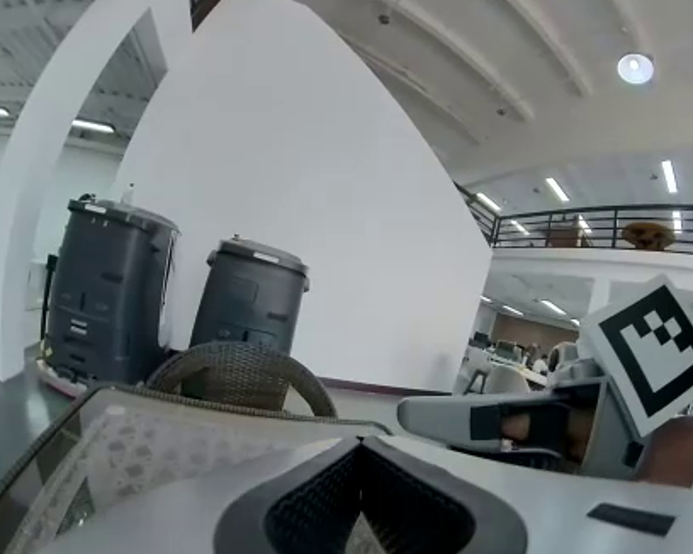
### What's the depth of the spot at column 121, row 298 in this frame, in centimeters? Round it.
100

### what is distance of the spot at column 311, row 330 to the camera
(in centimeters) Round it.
212

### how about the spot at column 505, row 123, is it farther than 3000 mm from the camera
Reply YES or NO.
YES

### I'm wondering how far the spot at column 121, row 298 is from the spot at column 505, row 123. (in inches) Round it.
276

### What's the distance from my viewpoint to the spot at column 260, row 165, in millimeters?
1883

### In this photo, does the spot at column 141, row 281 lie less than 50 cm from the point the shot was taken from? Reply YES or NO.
NO

